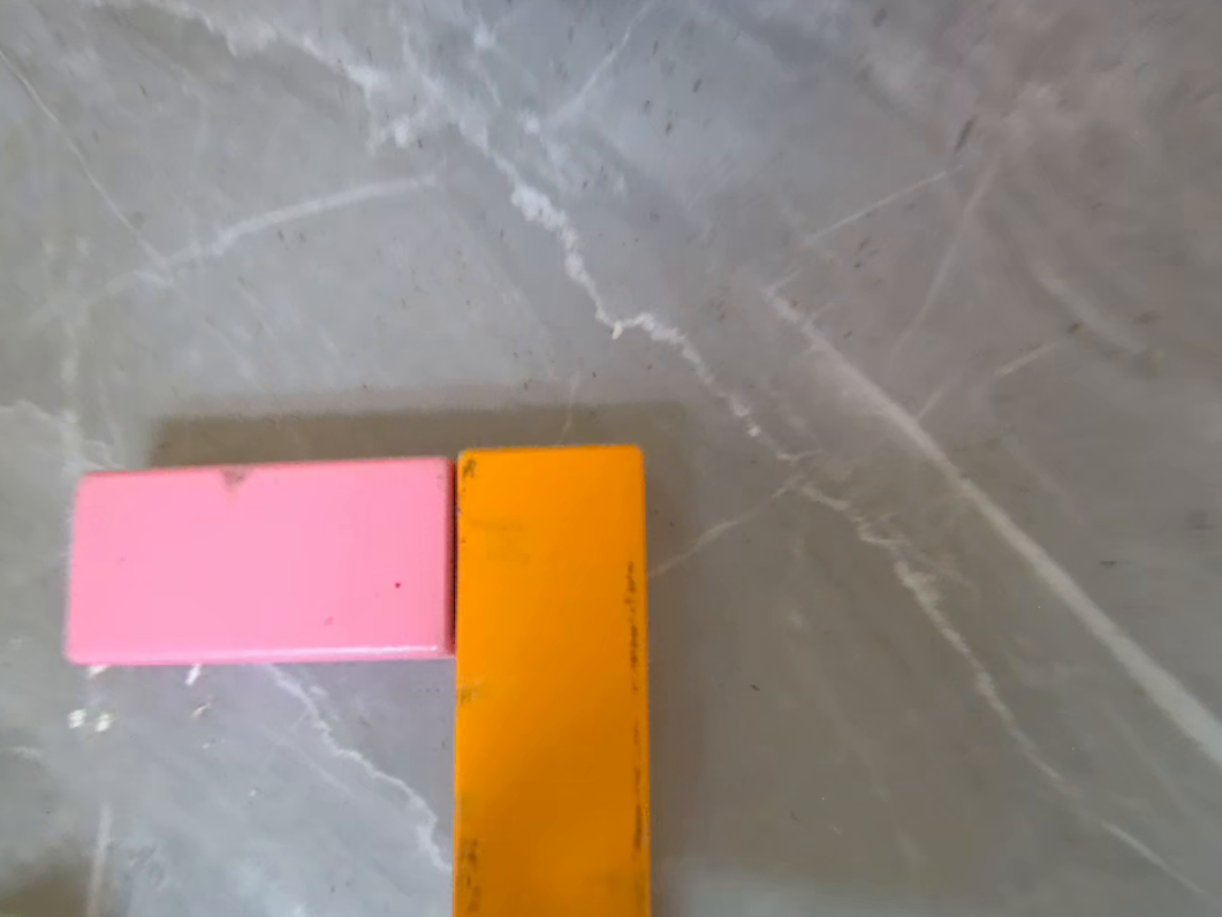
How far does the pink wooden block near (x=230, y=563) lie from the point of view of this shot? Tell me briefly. Measured from the camera, the pink wooden block near (x=230, y=563) is 5 inches away.
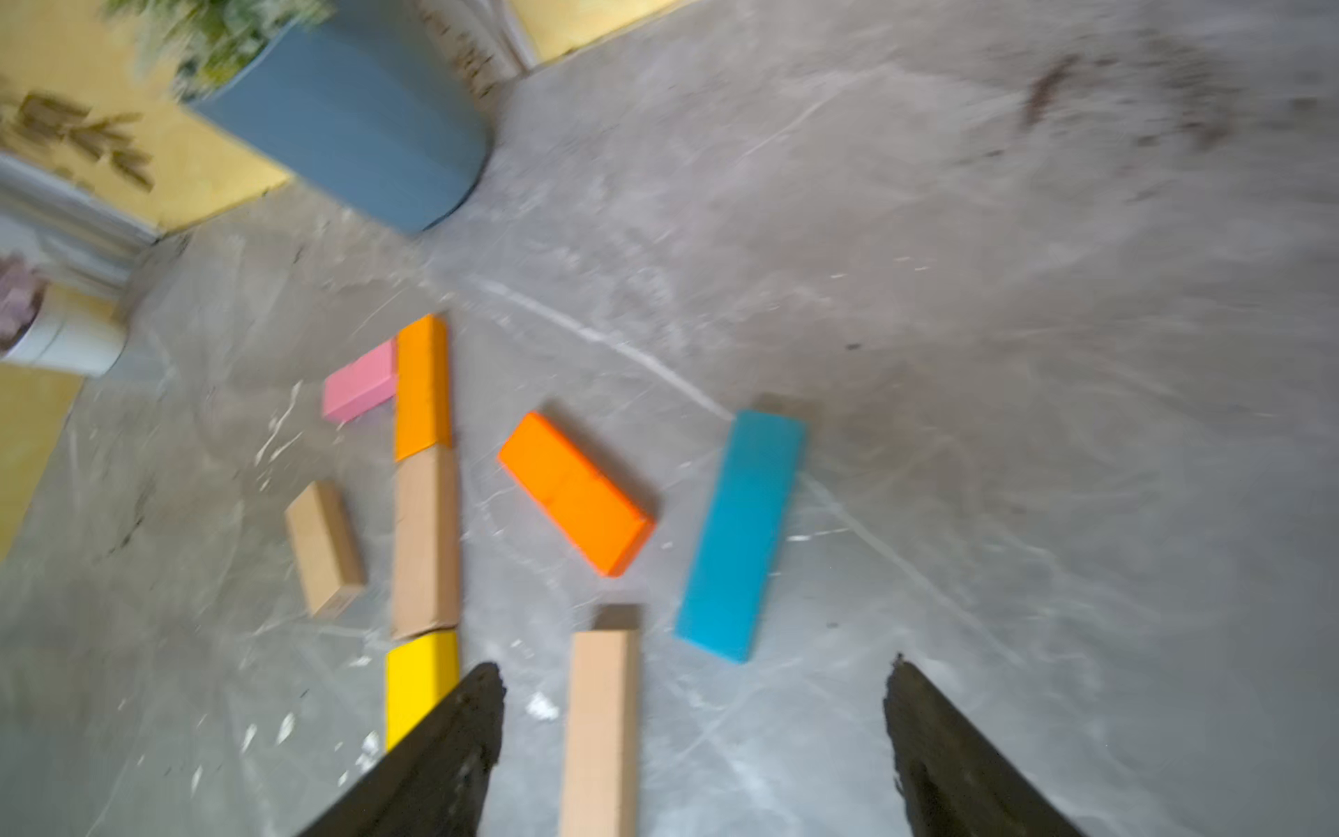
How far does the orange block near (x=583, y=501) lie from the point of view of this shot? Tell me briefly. Measured from the camera, the orange block near (x=583, y=501) is 8 inches away.
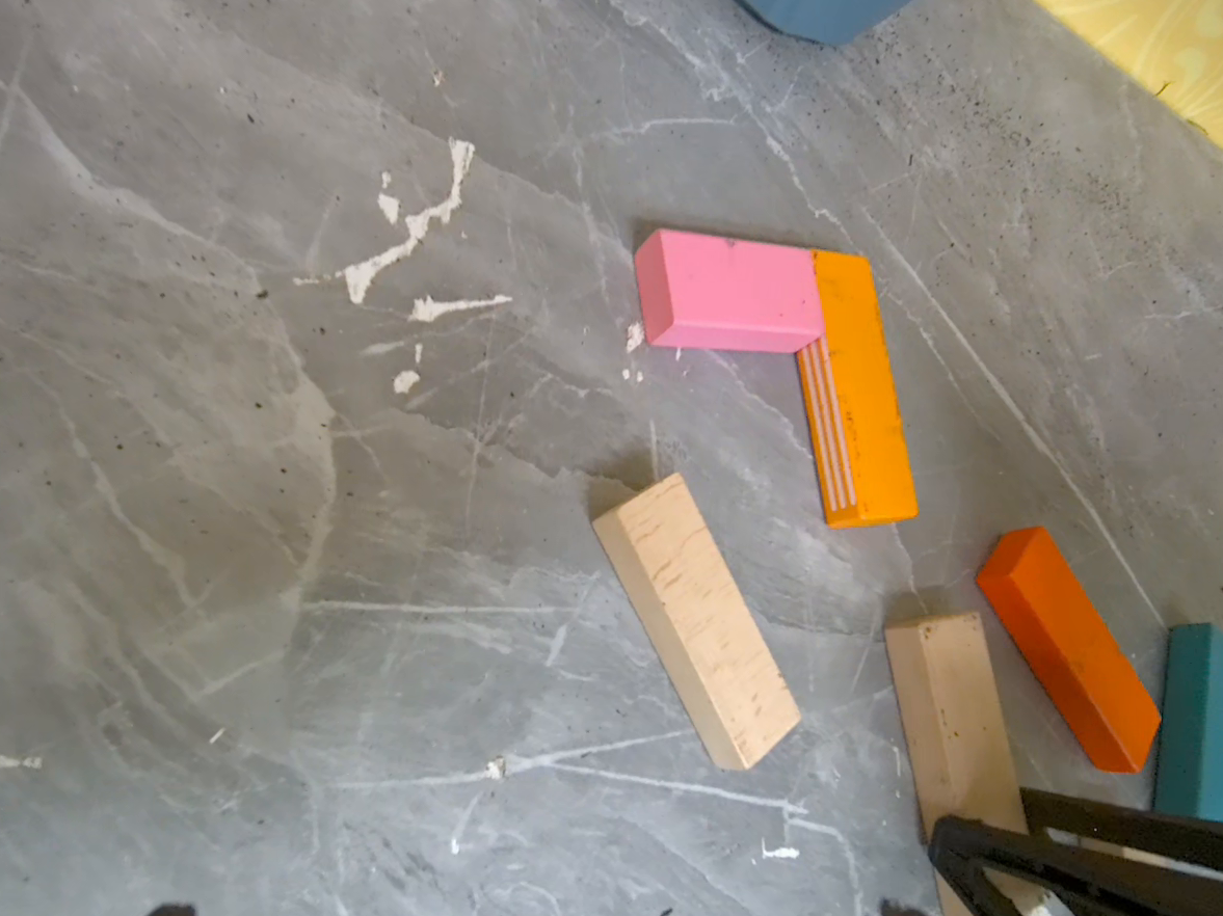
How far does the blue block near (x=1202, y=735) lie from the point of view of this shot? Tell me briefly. Measured from the camera, the blue block near (x=1202, y=735) is 11 inches away.
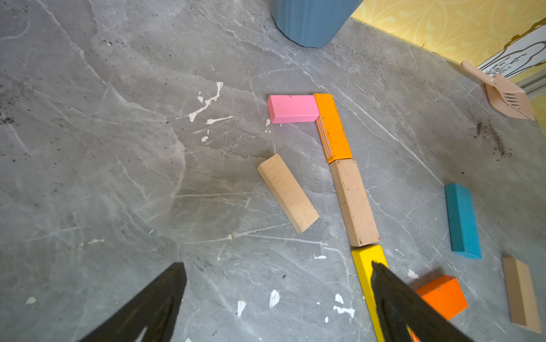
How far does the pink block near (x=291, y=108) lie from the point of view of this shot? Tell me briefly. Measured from the camera, the pink block near (x=291, y=108) is 9 inches away.
